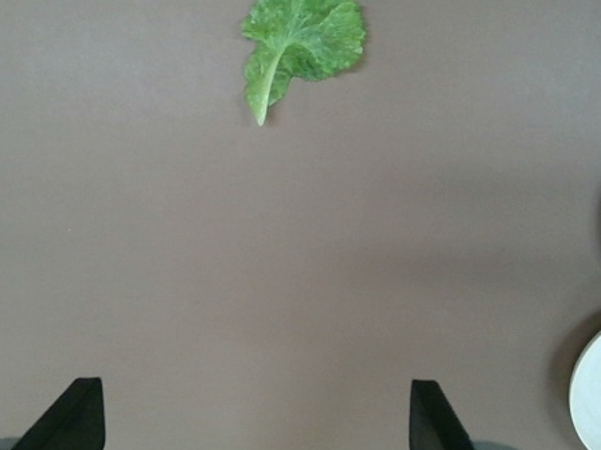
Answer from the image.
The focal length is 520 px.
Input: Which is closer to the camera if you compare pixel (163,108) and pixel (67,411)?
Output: pixel (67,411)
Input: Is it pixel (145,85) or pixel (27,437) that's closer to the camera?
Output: pixel (27,437)
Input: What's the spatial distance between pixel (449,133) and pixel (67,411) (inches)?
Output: 21.0
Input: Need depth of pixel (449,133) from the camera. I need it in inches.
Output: 23.1
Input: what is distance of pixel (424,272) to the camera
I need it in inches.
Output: 24.5
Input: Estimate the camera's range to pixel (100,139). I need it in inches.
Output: 23.5
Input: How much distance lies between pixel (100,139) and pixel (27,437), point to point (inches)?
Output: 20.9
